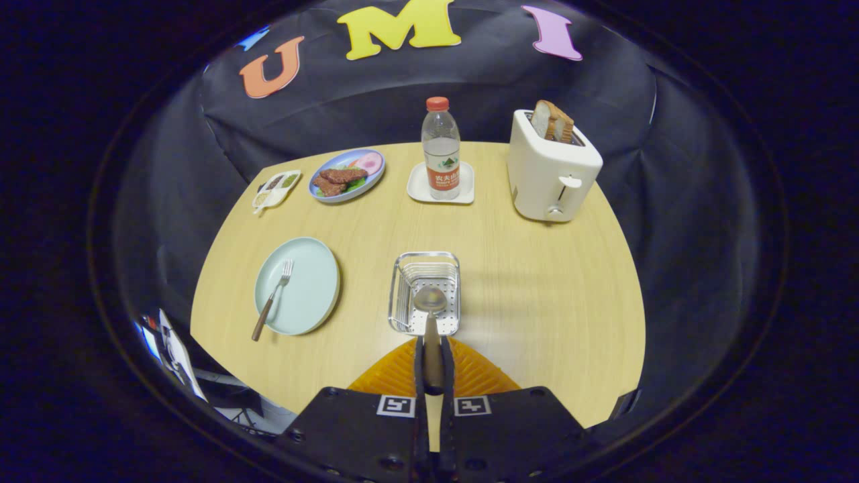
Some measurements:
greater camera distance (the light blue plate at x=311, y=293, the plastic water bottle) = The light blue plate
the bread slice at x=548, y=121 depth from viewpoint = 25.4 cm
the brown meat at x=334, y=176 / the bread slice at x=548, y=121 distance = 47.2 cm
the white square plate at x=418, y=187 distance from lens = 44.3 cm
